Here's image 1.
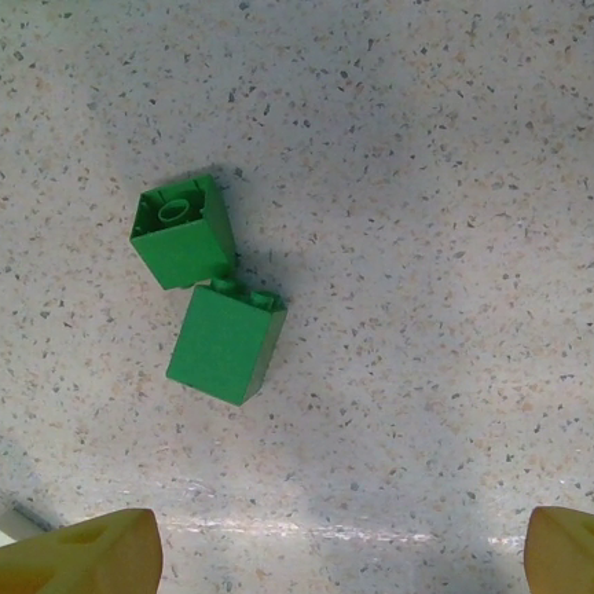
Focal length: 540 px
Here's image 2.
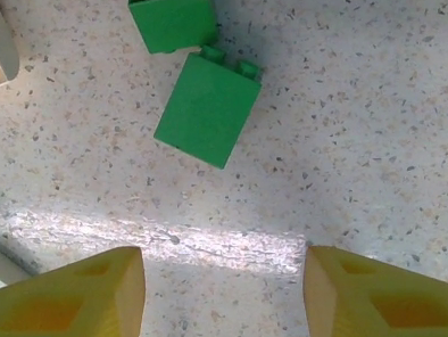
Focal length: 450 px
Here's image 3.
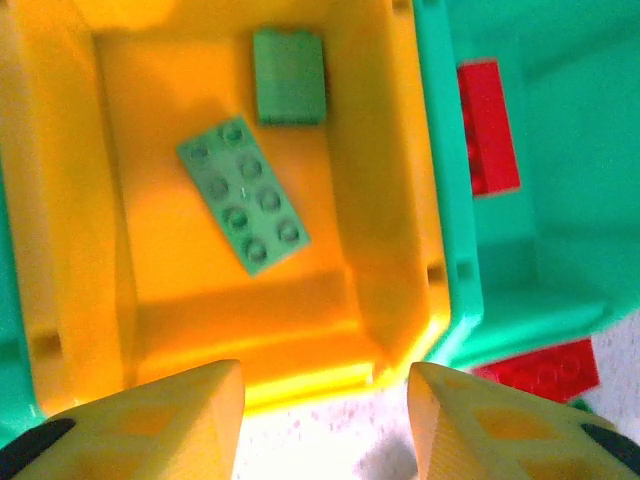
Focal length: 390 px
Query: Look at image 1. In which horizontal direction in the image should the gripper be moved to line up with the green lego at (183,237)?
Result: left
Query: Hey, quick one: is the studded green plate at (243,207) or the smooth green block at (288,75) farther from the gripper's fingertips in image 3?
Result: the smooth green block
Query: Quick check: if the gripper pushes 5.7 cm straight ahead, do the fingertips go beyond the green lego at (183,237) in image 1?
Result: no
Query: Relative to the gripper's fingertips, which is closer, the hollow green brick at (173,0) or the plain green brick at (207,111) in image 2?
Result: the plain green brick
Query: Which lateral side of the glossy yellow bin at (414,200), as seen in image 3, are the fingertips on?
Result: left
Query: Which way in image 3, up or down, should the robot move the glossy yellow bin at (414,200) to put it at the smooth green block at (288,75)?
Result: up
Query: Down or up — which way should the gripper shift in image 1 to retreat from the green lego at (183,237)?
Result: down
